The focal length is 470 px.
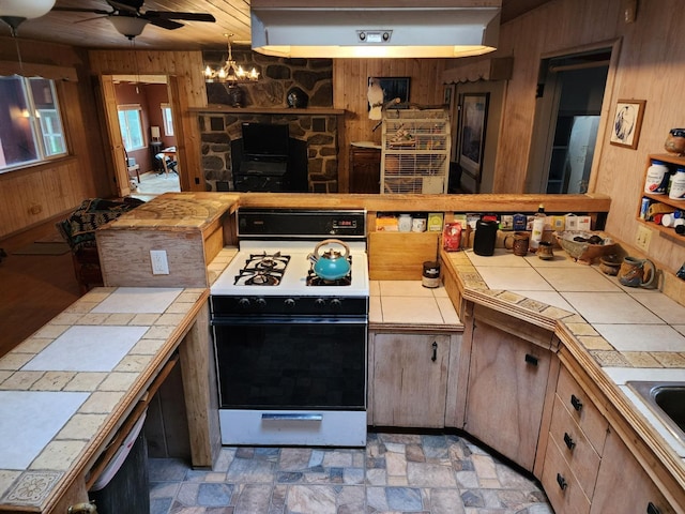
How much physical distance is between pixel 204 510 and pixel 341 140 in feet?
18.3

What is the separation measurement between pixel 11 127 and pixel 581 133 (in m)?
6.73

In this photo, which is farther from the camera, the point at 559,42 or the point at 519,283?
the point at 559,42

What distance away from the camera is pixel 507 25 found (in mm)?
3967

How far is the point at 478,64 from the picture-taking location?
4.38m

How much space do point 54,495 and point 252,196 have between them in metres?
1.86

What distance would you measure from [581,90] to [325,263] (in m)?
3.01

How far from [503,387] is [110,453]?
1.64 m

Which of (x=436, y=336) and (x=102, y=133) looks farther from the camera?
(x=102, y=133)

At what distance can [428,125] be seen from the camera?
136 inches

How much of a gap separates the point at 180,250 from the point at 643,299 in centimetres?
202

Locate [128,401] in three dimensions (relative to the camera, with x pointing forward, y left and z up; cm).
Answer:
(138, 63, -42)

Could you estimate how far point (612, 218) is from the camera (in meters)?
2.52

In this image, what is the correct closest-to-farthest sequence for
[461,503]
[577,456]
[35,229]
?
[577,456] < [461,503] < [35,229]

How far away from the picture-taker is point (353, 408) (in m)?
2.35

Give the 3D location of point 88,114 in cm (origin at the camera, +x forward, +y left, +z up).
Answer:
(738, 402, 226)

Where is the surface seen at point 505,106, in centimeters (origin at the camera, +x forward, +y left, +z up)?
(400, -140, 129)

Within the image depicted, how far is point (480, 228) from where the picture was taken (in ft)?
8.25

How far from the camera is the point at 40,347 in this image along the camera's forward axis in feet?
5.35

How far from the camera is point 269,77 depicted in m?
6.83

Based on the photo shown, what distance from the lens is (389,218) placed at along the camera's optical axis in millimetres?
2664

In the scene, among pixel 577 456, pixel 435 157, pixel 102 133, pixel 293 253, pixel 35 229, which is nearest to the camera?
pixel 577 456

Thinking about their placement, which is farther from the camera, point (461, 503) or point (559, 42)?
point (559, 42)
